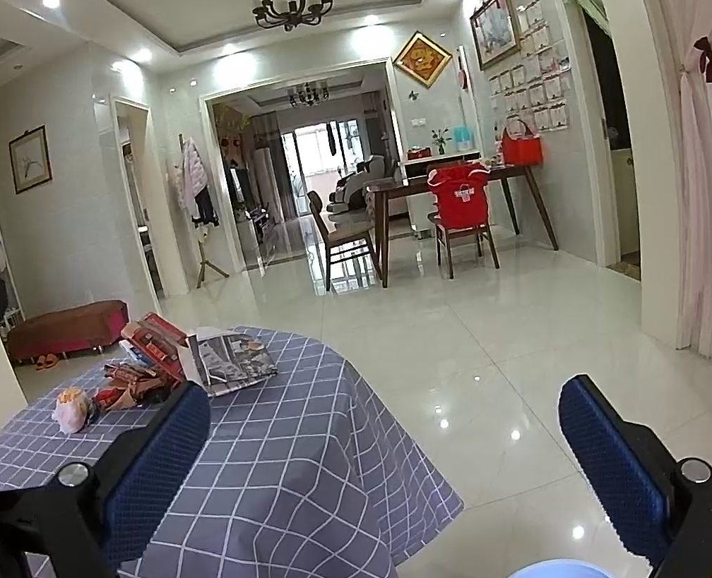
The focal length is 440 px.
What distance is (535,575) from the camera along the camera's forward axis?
581mm

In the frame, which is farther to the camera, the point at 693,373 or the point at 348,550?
the point at 693,373

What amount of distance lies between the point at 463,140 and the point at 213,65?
3042 mm

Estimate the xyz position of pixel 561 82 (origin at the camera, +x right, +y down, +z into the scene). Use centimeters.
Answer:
(141.4, -143.1, 252.2)

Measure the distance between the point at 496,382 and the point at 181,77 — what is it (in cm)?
474.0

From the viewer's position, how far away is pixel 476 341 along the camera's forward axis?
2114 mm

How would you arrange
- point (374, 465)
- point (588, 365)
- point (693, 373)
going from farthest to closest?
point (588, 365) > point (693, 373) > point (374, 465)

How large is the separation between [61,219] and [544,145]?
4144mm

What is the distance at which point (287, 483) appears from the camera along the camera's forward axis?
1.179ft

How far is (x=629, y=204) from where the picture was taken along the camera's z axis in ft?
8.227

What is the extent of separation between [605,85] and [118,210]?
12.807 ft

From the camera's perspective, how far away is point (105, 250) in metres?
3.296

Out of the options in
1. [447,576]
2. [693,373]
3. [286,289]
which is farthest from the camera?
[286,289]

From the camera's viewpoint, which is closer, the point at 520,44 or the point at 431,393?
the point at 431,393

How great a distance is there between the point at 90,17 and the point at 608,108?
4058mm

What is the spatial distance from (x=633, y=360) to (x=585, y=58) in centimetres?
196.4

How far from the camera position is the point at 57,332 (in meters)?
2.984

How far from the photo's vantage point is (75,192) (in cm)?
318.3

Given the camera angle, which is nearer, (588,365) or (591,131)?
(588,365)

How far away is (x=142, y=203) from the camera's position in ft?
13.256

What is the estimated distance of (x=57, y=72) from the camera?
2.943 meters

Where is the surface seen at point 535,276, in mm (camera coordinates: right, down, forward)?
(1212, -80, 2765)

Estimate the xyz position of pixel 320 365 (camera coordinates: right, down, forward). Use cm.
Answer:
(-4.9, 10.4, 58.8)
